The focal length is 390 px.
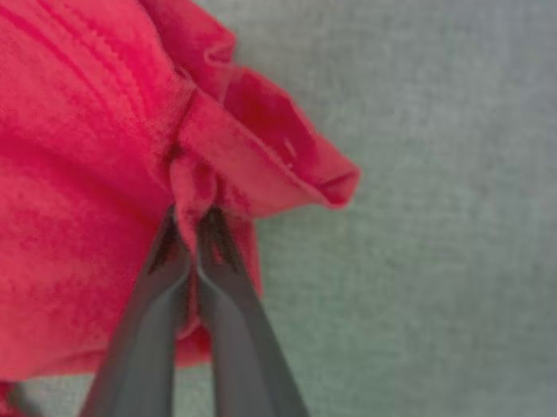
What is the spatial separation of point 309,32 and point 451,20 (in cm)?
3.8

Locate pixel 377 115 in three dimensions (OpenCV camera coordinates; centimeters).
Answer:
(2.6, -2.5, 11.2)

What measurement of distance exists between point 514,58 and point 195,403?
135 millimetres

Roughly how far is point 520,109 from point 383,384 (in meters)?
0.087

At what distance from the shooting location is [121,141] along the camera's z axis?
0.318 ft

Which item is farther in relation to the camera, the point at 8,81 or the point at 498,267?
the point at 498,267

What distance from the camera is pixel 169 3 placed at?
0.095 meters

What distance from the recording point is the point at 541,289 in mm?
129

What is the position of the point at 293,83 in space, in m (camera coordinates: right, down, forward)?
(0.004, -0.034, 0.107)

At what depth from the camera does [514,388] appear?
134 millimetres

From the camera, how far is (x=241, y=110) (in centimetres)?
9.9

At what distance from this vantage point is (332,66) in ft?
0.353

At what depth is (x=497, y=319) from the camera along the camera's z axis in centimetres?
12.8

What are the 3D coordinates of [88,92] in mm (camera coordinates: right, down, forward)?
(-50, -31, 95)

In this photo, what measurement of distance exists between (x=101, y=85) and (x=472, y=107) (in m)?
0.100

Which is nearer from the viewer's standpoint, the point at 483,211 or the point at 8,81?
the point at 8,81

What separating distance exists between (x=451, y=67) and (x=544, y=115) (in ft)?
0.098

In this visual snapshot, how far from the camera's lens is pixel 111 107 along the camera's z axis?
3.74 inches

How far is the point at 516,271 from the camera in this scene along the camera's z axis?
0.415 ft

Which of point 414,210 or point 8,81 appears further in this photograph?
point 414,210

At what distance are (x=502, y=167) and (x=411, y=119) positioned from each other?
0.096 ft
